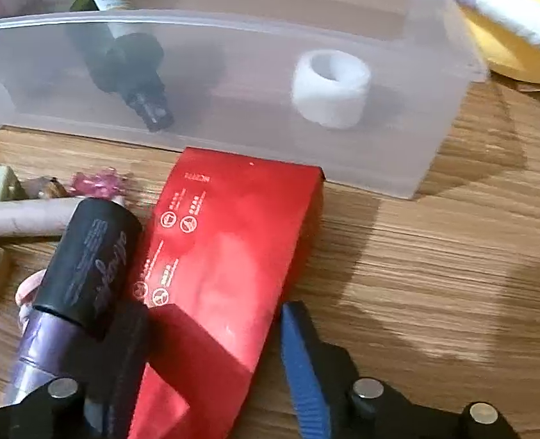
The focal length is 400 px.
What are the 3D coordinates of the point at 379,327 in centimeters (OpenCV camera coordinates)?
(4.1, 4.0, 13.9)

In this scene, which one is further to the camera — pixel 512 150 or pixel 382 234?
pixel 512 150

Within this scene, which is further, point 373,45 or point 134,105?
point 134,105

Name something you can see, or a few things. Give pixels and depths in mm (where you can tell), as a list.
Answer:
- clear bin (218, 98)
- purple bottle (84, 290): 110 mm
- white tape roll (331, 88): 135 mm
- red pouch (218, 277): 115 mm

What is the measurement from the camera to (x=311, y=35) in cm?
11.8

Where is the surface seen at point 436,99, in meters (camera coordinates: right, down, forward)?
(0.060, -0.041, 0.127)

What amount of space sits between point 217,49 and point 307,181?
0.186 feet

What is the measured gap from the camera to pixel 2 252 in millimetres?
137

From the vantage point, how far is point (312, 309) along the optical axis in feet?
0.468

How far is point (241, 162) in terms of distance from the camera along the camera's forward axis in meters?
0.132

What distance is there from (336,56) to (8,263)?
152 mm

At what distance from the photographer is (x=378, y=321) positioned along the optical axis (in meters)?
0.141

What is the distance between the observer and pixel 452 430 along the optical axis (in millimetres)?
71

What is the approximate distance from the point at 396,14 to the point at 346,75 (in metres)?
0.165

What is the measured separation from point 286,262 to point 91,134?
133 millimetres

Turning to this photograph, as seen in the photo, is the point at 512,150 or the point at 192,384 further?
the point at 512,150

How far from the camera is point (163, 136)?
0.587 ft

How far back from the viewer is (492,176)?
0.189m
